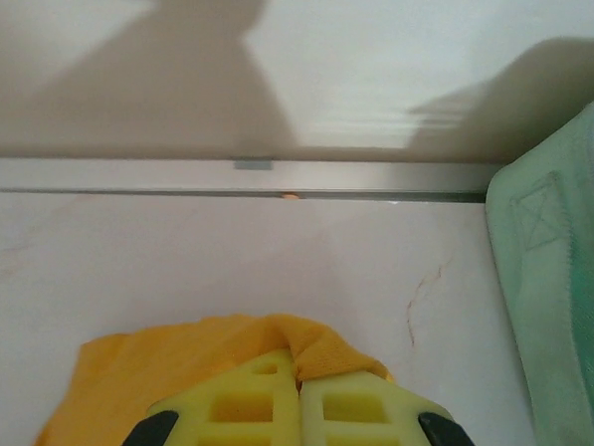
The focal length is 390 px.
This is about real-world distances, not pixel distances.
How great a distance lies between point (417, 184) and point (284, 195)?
8.2cm

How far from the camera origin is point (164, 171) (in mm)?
228

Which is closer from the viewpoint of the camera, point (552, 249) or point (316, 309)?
point (552, 249)

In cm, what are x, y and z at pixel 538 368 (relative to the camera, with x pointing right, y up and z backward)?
(11.6, -7.0, -18.7)

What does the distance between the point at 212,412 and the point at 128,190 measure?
0.600ft

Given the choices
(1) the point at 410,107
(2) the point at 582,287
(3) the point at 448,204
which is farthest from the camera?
(3) the point at 448,204

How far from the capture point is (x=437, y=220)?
0.231 m

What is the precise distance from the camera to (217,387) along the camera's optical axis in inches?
2.81

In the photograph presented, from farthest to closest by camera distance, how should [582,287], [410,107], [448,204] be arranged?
[448,204], [410,107], [582,287]

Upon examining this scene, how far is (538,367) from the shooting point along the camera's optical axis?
187 mm

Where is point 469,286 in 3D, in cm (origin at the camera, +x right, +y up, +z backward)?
(9.7, -3.6, -22.0)

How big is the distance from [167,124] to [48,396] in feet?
0.480

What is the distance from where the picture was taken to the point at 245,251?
0.706 feet

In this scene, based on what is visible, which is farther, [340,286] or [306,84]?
[340,286]

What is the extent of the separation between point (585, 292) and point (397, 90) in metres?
0.119

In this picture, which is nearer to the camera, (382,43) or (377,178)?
(382,43)

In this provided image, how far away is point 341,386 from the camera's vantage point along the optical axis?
7.2 cm

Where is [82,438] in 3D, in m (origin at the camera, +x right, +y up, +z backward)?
(-0.095, -0.095, -0.168)

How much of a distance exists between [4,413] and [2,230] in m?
0.092

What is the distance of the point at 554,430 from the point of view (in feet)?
0.570

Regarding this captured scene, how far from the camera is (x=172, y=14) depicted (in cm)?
14.5

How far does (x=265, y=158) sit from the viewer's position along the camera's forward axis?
238mm

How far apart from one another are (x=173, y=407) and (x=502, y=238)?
0.664ft
